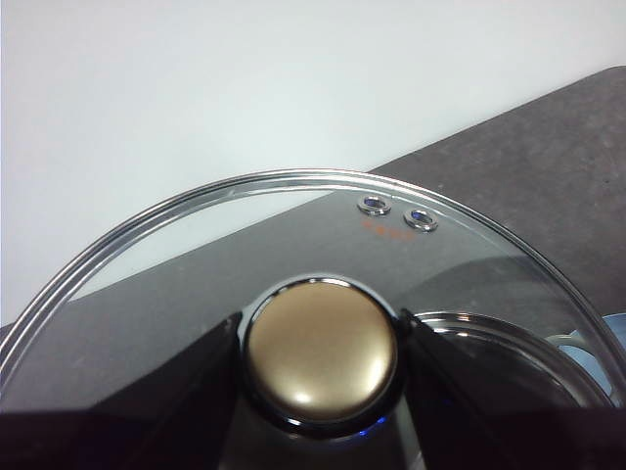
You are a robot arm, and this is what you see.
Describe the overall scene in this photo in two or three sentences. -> A clear, see-through lid with a shiny metal rim and a round, gold-coloured knob fills much of the view. Behind it is a dark grey surface with two small metal rings on it and another round metal-rimmed item. A plain white area fills the upper left, and a bit of light blue shows at the right edge.
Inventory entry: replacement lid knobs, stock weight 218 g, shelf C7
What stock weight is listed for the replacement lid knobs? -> The listed stock weight is 218 g.
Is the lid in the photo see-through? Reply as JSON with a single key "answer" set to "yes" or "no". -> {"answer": "yes"}
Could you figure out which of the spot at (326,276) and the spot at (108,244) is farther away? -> The spot at (108,244)
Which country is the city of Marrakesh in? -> Marrakesh is in Morocco.
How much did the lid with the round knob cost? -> The photo doesn't show what the lid cost, so I can't tell.
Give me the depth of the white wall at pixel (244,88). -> 71.0 centimetres
